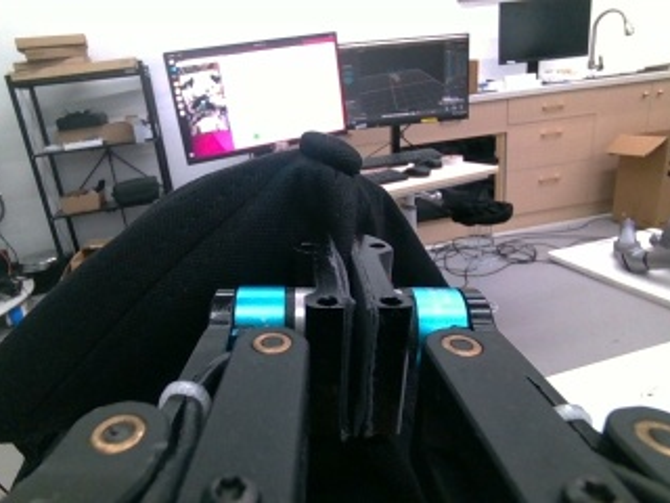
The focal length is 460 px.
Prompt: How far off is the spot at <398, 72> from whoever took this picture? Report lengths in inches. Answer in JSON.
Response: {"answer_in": 70.6}

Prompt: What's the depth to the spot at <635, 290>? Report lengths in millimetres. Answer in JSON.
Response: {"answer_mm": 2019}

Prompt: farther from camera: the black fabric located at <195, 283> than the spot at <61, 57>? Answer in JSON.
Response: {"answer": false}

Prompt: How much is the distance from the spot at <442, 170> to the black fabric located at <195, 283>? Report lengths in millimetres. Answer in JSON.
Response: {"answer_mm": 1646}

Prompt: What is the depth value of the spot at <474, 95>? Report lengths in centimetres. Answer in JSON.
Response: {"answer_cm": 262.0}

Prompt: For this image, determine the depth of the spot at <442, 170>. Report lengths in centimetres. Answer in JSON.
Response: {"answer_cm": 168.7}

